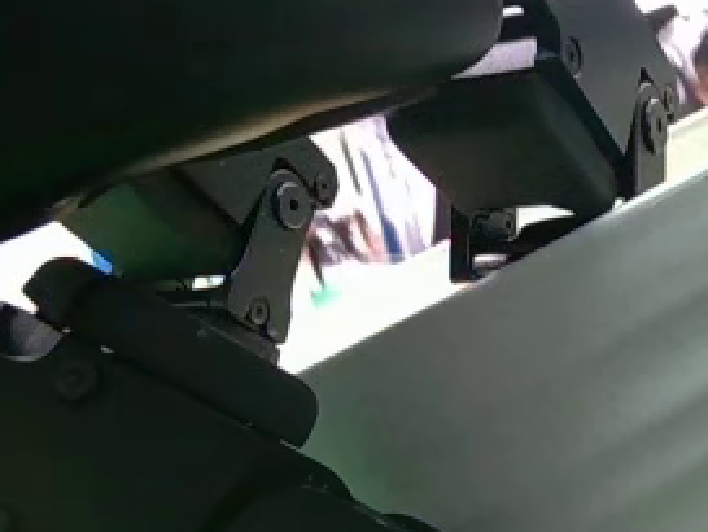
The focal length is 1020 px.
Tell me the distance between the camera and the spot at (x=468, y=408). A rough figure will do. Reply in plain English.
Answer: From where the picture was taken, the spot at (x=468, y=408) is about 14 centimetres away.
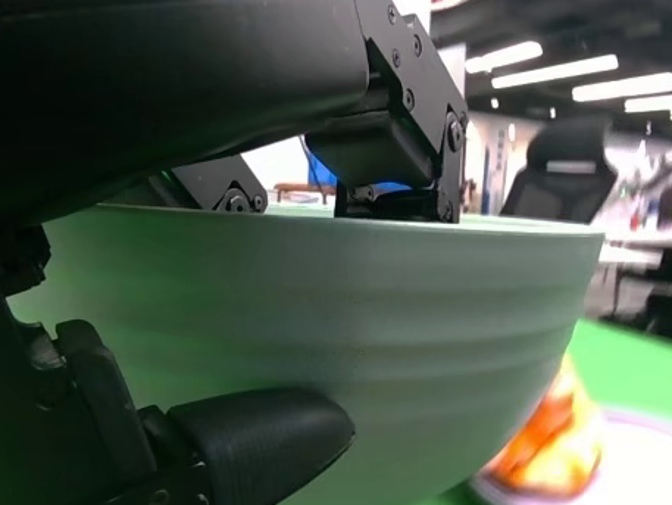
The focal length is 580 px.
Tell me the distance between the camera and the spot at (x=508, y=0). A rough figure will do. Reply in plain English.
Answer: From where the picture was taken, the spot at (x=508, y=0) is about 467 centimetres away.
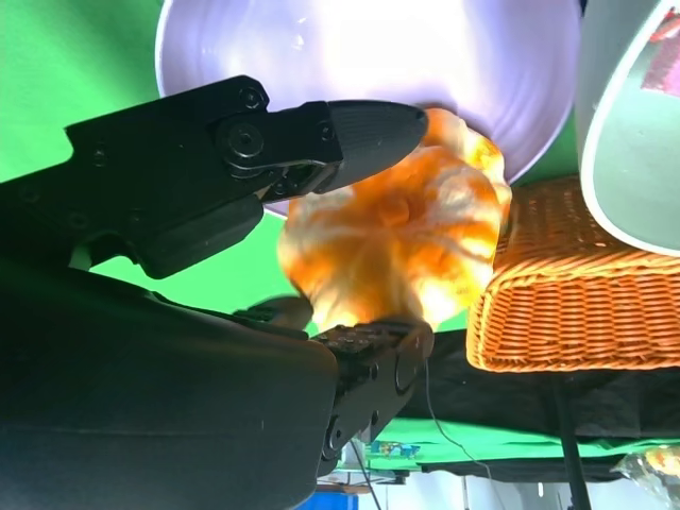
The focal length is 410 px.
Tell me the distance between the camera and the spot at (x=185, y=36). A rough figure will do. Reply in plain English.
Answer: From where the picture was taken, the spot at (x=185, y=36) is about 18 centimetres away.
